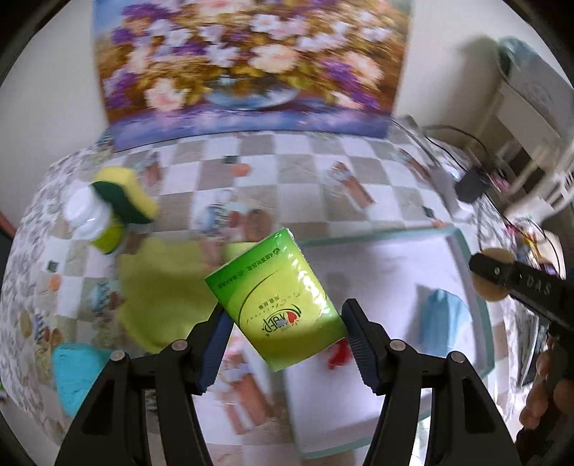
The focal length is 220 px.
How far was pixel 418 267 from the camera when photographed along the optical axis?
0.26 metres

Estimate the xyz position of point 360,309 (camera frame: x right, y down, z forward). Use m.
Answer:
(0.038, 0.032, 0.103)

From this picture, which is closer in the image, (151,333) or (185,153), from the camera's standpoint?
(151,333)

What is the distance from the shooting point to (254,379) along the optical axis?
199 mm

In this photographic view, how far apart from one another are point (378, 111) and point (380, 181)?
16.2cm

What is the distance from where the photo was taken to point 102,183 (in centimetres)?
18.6

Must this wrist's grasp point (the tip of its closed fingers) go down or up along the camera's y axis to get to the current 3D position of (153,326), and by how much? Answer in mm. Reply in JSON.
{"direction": "down", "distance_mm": 41}

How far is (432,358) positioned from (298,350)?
0.06 meters

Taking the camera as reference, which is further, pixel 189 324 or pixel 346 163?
pixel 346 163

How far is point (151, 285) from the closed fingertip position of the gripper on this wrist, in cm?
13.4

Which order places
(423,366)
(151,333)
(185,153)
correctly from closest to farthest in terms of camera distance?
(423,366)
(151,333)
(185,153)

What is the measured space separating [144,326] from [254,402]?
13.7 cm

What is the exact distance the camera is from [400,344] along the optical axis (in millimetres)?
75

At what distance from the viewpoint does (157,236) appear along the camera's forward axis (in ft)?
0.87

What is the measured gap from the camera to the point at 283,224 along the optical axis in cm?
28.2

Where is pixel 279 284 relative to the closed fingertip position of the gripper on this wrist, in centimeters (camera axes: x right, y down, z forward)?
(-0.3, -1.8, -3.3)

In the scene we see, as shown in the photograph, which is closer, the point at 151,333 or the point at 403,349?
the point at 403,349

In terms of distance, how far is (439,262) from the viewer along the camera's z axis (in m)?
0.27

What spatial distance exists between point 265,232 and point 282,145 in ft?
0.58

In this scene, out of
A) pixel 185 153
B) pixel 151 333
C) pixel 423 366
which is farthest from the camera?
pixel 185 153

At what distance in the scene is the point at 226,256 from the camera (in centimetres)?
23.6

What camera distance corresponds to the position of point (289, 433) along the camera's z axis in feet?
0.56

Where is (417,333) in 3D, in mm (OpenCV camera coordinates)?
(163, 109, 223)

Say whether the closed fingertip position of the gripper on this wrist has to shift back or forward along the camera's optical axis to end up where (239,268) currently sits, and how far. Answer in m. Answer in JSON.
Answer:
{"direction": "back", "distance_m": 0.034}

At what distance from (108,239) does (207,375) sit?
0.25m

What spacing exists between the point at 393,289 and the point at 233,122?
1.253ft

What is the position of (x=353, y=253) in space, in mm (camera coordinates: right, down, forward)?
(82, 9, 261)
